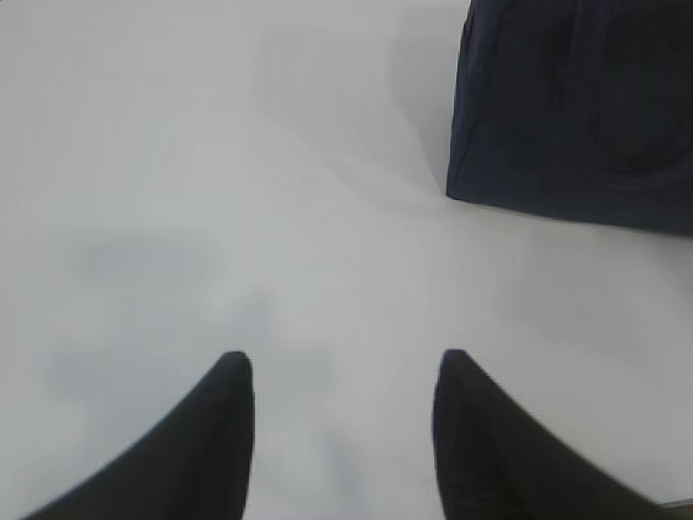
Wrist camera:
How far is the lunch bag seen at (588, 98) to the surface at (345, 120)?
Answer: 195 mm.
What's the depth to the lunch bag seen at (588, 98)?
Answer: 293 mm.
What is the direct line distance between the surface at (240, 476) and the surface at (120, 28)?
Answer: 506 mm.
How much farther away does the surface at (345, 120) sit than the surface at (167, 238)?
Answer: 59 mm.
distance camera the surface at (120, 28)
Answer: 516 mm.
